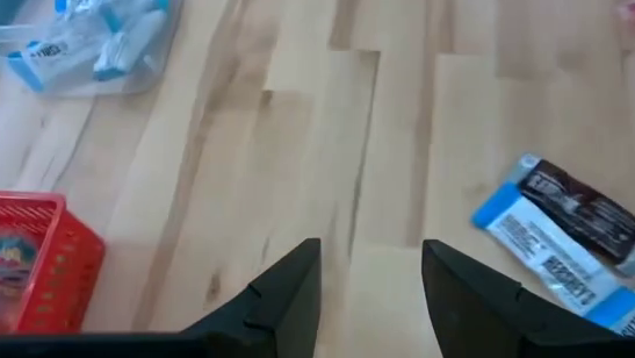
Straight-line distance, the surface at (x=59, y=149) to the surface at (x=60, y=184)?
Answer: 3.2 cm
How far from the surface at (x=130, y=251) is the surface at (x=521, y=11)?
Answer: 34.4 cm
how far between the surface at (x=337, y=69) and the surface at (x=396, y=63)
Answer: 4.6 cm
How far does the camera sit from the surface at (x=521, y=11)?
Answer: 29.1 cm
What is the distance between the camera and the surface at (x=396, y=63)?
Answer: 29.0 cm
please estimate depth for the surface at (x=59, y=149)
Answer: 30.8 cm
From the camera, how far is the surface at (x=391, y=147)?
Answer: 26.2 cm
